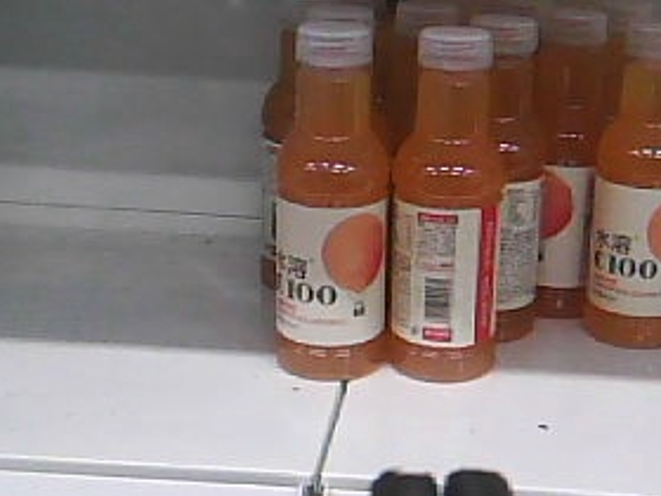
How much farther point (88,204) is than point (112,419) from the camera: 28 centimetres.
